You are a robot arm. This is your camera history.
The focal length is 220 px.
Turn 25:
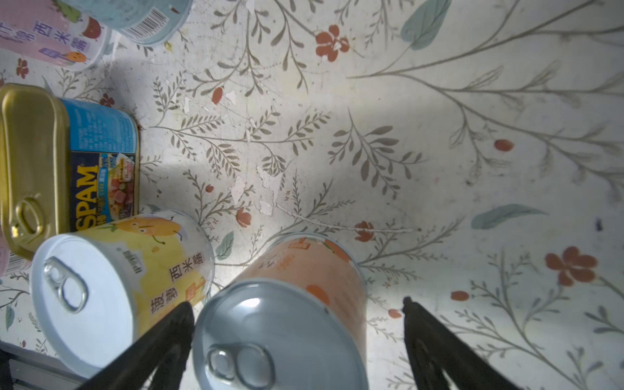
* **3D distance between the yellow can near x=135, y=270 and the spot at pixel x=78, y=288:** 34mm
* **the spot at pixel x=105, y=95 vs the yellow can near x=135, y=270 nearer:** the yellow can near x=135, y=270
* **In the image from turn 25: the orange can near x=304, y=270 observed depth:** 95mm
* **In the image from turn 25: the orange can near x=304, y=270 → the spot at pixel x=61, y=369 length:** 324mm
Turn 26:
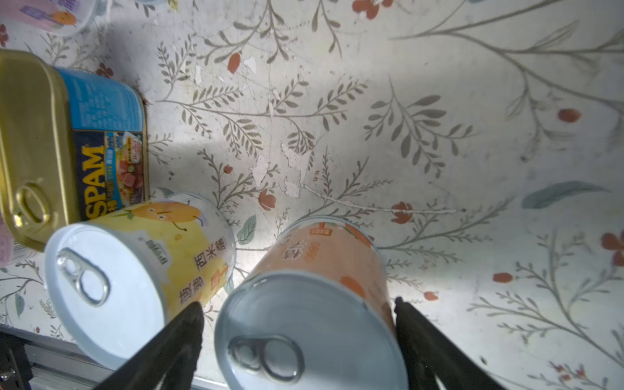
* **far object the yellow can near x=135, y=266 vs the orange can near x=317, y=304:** the yellow can
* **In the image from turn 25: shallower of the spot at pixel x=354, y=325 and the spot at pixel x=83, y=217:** the spot at pixel x=354, y=325
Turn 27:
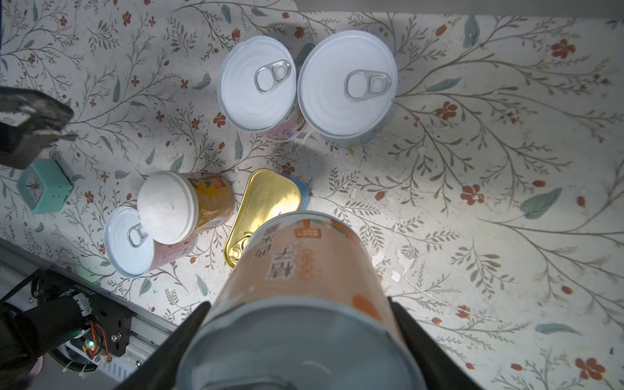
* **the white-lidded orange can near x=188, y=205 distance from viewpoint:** 199mm
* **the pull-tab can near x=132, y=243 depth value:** 238mm
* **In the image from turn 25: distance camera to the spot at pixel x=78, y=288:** 117mm
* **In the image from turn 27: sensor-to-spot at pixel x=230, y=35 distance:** 257mm
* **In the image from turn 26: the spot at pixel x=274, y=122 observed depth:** 131mm
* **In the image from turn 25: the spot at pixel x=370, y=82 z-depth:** 123mm
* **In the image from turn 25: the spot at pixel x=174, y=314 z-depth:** 83mm
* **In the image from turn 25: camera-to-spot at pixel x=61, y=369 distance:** 231mm
